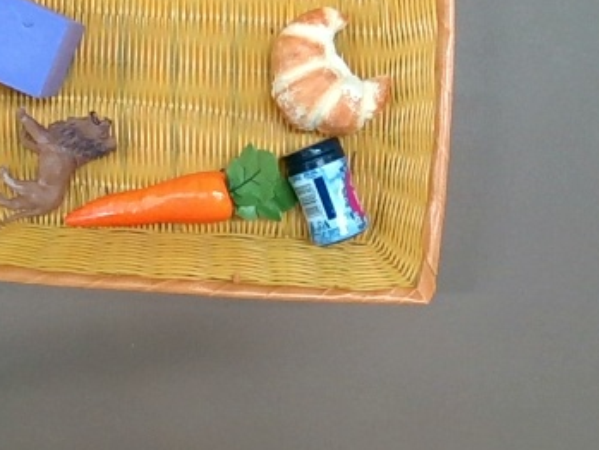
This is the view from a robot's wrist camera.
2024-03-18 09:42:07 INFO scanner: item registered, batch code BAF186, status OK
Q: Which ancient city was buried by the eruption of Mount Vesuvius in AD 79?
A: The Roman city of Pompeii was buried by that eruption.
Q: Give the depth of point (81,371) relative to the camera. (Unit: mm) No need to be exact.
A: 572 mm
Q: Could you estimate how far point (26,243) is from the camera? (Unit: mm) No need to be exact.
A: 519 mm
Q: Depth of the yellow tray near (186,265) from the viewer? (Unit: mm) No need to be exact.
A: 520 mm
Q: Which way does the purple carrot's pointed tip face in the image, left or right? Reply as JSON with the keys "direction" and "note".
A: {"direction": "left", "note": "The carrot is orange, not purple."}
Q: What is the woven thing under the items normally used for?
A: It is normally used for holding or carrying things such as food.
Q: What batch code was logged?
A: Batch code BAF186
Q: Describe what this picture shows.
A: A yellow woven tray on a grey surface holds a croissant, a carrot with green leaves, a small container with a dark lid, a brown lion figurine and a blue-purple block.
